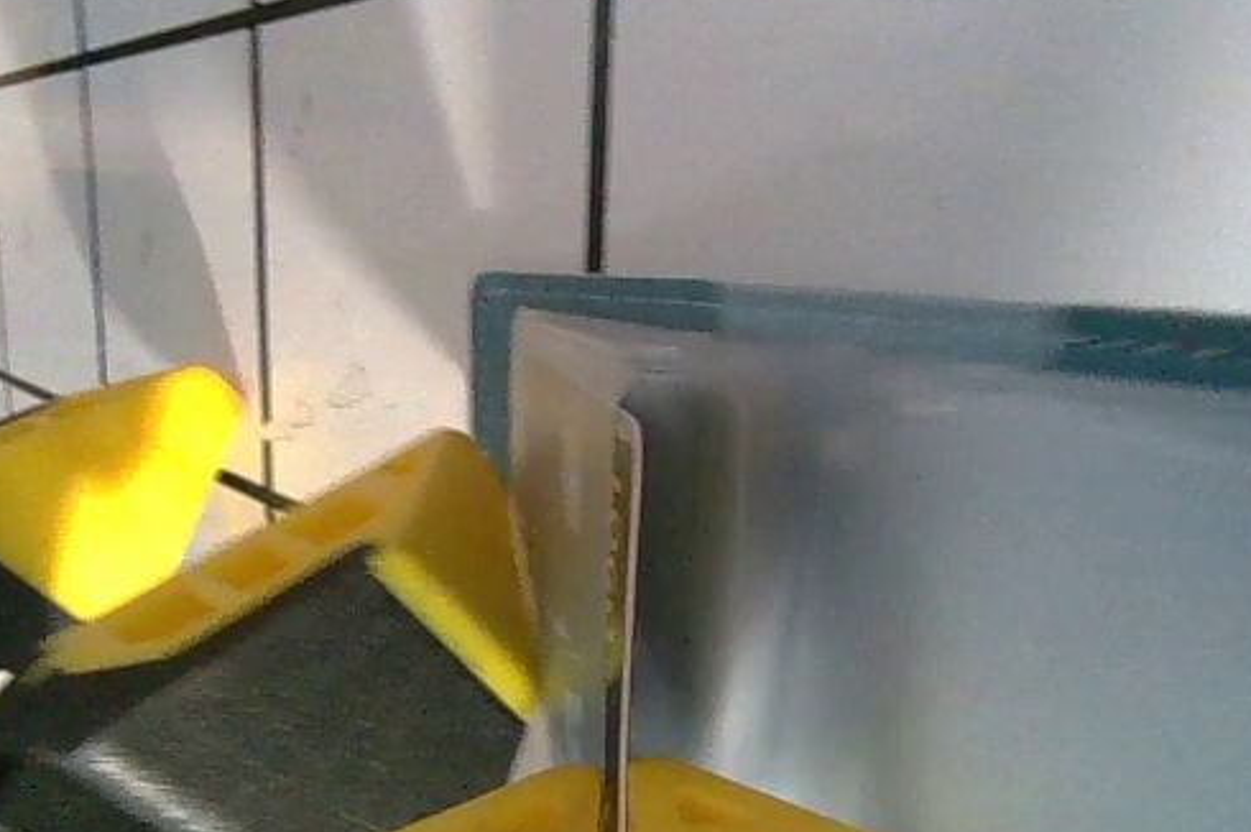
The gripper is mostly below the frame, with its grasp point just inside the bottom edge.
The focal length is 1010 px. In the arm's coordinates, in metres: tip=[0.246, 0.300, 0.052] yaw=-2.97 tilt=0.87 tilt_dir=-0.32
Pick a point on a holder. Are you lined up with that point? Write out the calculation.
Holder: pixel (846, 317)
Spot straight below the gripper: (840, 709)
Error right in the image ≈ 0.001 m
Error up in the image ≈ 0.046 m
Image right, in the arm's axes = (cos(yaw), sin(yaw)) = (cos(-2.97), sin(-2.97)) = (-0.985, -0.171)
Image up, in the arm's axes = (-sin(yaw), cos(yaw)) = (0.171, -0.985)
Move = error right × image right + error up × image up = 0.001 × (-0.985, -0.171) + 0.046 × (0.171, -0.985) = (0.007, -0.045) m
New position = tip + move = (0.246, 0.300) + (0.007, -0.045) = (0.253, 0.255) m
Distance to move = √(0.007² + (-0.045)²) = 0.046 m
Lined up (within 0.02 m)? 0.046 ≥ 0.02, so no
